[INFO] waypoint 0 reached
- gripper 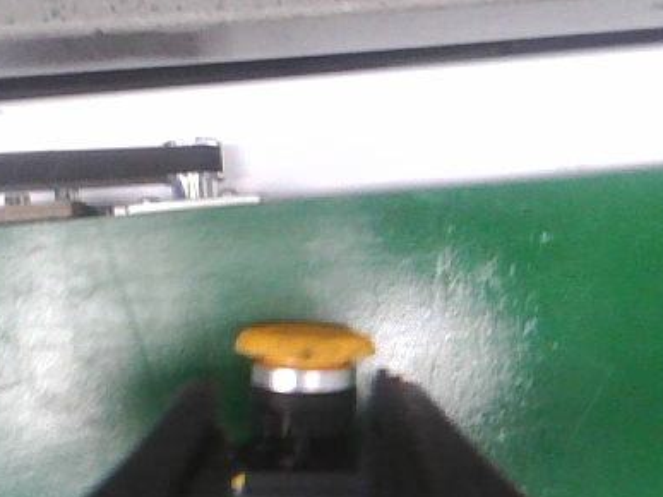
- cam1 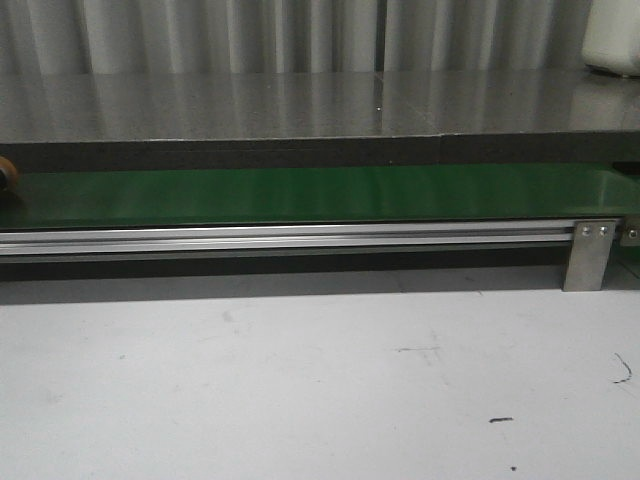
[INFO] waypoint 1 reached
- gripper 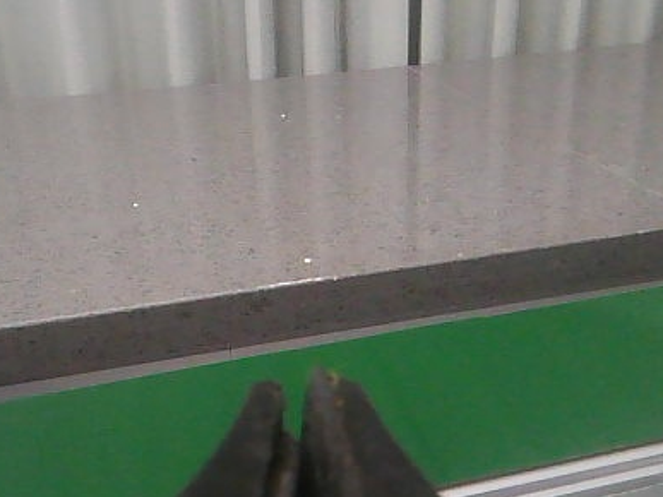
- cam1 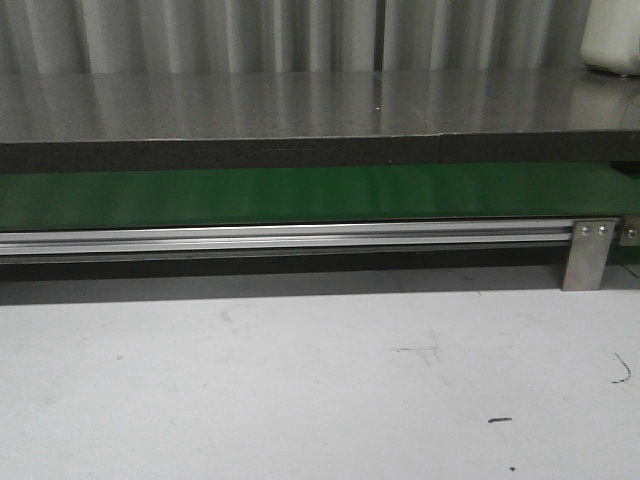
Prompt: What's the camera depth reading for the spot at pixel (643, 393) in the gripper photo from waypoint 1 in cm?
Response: 48.2 centimeters.

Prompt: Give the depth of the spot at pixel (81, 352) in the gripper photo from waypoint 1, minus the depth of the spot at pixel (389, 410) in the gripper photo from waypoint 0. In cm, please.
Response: 42.6 centimeters.

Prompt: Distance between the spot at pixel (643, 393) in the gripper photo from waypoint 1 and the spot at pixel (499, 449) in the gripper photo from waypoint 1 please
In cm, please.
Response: 10.1 centimeters.

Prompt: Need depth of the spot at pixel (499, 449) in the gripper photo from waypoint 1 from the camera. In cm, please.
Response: 44.1 centimeters.

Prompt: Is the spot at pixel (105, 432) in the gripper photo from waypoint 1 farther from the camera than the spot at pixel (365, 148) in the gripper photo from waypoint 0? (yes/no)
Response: Yes.

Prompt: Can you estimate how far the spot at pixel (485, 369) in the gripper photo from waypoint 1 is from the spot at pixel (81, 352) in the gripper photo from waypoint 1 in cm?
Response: 26.0 centimeters.

